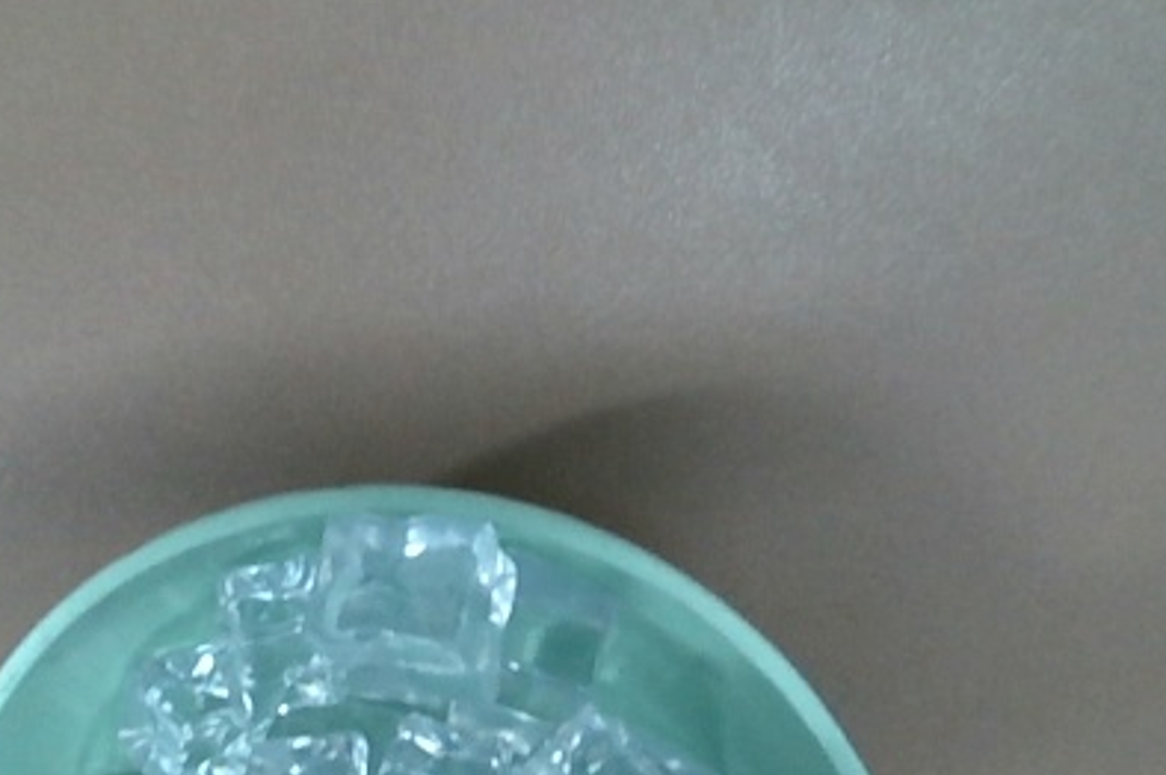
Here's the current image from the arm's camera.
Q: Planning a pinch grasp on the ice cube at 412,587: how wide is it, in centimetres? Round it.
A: 3 centimeters
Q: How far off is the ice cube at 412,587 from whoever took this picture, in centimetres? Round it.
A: 16 centimeters
